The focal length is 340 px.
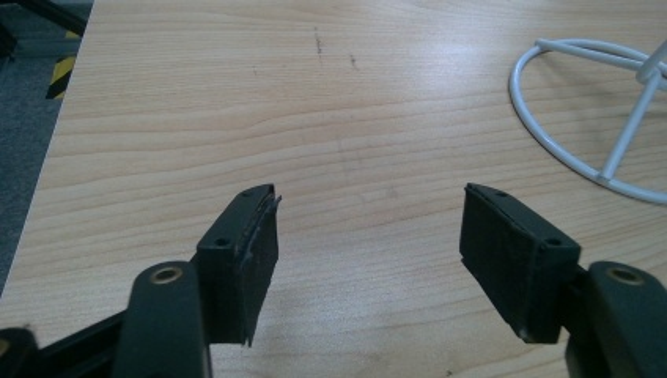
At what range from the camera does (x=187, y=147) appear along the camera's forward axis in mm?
178

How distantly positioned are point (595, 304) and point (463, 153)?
0.441ft

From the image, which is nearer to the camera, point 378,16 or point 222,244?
point 222,244

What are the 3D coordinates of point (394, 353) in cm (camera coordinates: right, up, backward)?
(2.3, -6.4, -13.2)

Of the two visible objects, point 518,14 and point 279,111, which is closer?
point 279,111

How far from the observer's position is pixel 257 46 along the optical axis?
225 mm

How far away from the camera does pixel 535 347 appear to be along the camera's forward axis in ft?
0.45

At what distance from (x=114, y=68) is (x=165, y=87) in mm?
37

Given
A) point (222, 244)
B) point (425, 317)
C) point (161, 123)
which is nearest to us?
point (222, 244)

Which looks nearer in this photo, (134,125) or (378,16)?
(134,125)

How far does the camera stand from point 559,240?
72mm

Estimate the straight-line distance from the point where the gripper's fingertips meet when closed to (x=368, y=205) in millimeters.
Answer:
54

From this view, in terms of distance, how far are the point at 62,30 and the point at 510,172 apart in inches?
57.11

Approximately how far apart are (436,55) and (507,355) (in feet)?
0.60

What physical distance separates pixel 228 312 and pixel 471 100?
194mm

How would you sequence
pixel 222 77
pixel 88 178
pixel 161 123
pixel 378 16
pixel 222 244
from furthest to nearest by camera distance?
pixel 378 16
pixel 222 77
pixel 161 123
pixel 88 178
pixel 222 244

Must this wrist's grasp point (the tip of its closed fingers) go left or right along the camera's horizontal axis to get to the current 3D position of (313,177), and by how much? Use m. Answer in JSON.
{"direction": "left", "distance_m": 0.020}

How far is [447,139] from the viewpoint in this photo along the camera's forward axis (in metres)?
0.19

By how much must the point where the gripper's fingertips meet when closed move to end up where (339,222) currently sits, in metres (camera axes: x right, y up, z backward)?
(-0.007, -0.008, -0.048)

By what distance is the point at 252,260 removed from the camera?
7.7cm

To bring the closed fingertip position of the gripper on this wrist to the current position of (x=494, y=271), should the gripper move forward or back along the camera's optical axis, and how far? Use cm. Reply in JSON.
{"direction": "back", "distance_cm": 2.6}

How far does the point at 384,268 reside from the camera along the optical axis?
0.15 meters

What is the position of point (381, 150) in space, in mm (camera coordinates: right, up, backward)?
(26, 21, -185)

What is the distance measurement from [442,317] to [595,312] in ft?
0.28

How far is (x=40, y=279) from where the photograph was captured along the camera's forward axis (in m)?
0.14

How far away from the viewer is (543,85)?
223mm

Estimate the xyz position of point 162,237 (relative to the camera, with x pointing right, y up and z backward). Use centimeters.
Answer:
(-7.6, -2.1, -15.2)
